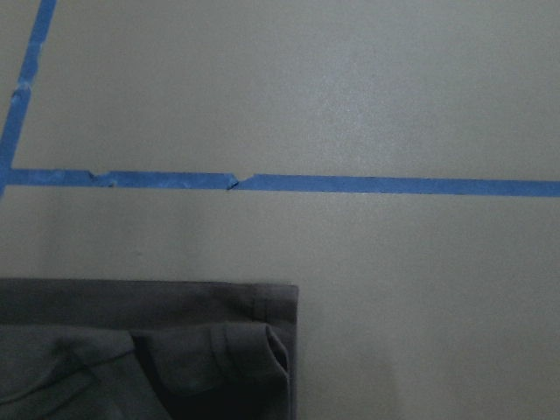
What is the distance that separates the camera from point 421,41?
279 mm

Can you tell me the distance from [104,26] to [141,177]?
11.6 centimetres

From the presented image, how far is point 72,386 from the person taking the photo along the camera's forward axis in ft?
0.585

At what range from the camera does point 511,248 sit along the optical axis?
22.4 centimetres

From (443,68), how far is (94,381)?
27.2 centimetres

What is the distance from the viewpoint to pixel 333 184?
231mm

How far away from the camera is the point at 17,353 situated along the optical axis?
0.592 ft

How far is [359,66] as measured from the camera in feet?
0.874

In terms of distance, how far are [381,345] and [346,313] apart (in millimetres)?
22

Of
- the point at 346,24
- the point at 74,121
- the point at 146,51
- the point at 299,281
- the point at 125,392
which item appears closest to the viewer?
the point at 125,392

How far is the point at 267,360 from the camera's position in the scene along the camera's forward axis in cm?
18.0

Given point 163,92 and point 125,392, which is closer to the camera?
point 125,392

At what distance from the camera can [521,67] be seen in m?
0.275

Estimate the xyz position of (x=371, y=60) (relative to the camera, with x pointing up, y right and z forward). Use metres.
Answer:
(0.098, 0.060, 0.269)

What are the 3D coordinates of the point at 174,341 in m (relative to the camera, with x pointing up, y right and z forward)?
(-0.060, -0.048, 0.183)

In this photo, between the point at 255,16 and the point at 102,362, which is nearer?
the point at 102,362

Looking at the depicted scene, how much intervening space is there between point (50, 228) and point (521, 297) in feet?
0.819

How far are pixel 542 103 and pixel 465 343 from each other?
0.169 meters

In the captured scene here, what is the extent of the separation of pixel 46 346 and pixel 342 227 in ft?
0.502

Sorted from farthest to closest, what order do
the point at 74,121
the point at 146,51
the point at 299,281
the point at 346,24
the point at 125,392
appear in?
the point at 346,24 > the point at 146,51 > the point at 74,121 > the point at 299,281 > the point at 125,392

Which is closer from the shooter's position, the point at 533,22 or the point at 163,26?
the point at 163,26

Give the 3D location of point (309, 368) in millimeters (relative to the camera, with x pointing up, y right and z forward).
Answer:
(-76, 13, 192)

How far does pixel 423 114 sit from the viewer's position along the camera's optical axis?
0.255 meters
